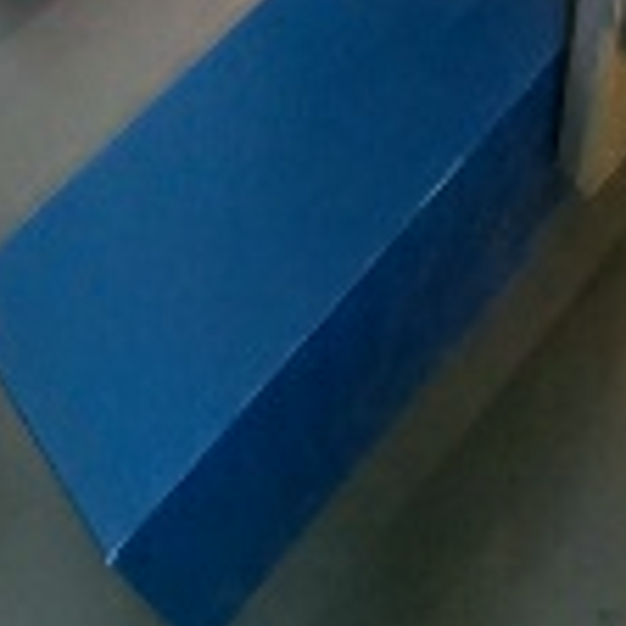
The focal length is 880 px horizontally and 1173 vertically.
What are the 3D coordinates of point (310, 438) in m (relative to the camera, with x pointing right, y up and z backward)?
(0.000, -0.014, -0.136)

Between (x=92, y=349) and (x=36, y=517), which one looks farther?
(x=36, y=517)

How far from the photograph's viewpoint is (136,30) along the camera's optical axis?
0.180 meters

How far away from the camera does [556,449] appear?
0.136 m

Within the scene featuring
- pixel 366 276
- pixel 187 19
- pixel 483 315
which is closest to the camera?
pixel 366 276

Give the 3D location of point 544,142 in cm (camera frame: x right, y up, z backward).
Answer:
(3.9, 2.2, -14.4)

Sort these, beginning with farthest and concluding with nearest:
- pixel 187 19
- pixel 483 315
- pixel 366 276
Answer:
pixel 187 19, pixel 483 315, pixel 366 276

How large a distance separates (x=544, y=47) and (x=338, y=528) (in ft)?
0.210

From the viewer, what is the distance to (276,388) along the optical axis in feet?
0.397

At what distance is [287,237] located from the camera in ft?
0.412

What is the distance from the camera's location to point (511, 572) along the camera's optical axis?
13.0 cm

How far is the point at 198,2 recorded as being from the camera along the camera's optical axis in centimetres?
18.1

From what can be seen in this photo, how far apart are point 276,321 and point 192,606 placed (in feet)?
0.119

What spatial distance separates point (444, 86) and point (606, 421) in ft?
0.156

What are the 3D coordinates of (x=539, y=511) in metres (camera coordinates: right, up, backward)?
(0.035, -0.023, -0.133)

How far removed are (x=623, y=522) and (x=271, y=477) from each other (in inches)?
2.10

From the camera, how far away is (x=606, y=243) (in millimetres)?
147

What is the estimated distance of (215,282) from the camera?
0.125m

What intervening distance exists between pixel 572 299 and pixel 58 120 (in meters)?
0.100

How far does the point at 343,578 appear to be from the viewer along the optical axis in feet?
0.441

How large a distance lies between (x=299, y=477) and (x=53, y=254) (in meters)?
0.044

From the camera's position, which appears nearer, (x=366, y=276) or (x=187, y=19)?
(x=366, y=276)

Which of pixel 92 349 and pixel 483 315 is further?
pixel 483 315
